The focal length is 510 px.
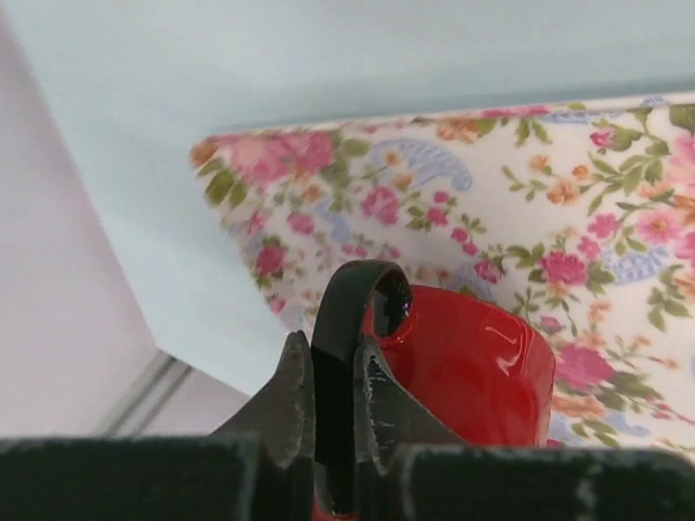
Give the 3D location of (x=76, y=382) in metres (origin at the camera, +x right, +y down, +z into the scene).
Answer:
(-0.227, 0.102, 0.418)

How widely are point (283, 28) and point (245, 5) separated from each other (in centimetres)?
1.6

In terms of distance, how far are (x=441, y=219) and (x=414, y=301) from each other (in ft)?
0.168

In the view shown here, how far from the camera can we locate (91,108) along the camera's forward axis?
0.880 feet

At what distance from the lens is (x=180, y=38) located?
0.208 metres

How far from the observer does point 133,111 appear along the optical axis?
253mm

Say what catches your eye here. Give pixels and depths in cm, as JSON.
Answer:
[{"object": "floral cloth", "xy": [575, 202], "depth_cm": 17.1}]

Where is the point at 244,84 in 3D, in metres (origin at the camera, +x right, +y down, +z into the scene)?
(-0.042, -0.071, 0.207)

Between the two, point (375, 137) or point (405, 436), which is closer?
point (405, 436)

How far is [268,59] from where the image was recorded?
0.194 m

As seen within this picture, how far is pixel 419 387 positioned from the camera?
154 millimetres

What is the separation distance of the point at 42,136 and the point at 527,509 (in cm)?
34.2

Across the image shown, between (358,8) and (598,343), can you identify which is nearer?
(358,8)

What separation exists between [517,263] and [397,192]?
55 mm

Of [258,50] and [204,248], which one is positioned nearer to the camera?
[258,50]

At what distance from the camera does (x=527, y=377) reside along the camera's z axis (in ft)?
0.544

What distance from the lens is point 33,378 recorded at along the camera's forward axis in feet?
1.215

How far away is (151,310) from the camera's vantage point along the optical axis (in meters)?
0.420
